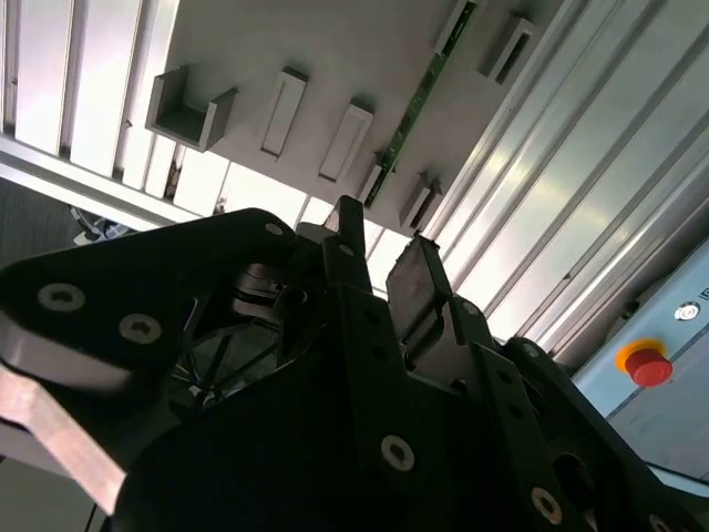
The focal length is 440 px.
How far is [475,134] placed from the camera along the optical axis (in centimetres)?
29.6

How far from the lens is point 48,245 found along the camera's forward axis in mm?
1356

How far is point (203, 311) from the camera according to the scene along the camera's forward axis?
0.10 metres

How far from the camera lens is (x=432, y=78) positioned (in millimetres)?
266

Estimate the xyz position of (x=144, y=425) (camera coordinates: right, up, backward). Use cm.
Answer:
(-3.2, -2.5, -6.7)

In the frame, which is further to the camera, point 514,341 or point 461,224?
point 461,224

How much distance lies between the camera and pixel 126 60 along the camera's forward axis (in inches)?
11.34

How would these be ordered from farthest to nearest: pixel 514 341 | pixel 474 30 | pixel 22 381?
pixel 474 30 > pixel 514 341 > pixel 22 381

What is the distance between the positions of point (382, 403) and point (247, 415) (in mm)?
22

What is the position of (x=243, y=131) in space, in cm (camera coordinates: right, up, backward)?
(-7.6, 9.0, -30.2)

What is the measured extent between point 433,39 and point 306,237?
202mm

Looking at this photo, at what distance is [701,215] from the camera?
1.062 feet

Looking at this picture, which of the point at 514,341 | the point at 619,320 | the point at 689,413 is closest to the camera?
the point at 514,341

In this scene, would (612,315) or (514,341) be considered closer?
(514,341)

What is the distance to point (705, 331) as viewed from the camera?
336 mm

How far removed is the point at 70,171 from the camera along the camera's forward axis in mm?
331

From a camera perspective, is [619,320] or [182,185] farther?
[619,320]

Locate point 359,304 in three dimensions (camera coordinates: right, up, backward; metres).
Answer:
(0.001, -0.009, -0.095)

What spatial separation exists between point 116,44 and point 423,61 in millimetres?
199

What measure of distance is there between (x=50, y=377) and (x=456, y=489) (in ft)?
0.22

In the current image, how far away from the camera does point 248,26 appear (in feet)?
0.88

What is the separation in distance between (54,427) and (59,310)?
1.7 cm

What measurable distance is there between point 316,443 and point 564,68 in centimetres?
29.5
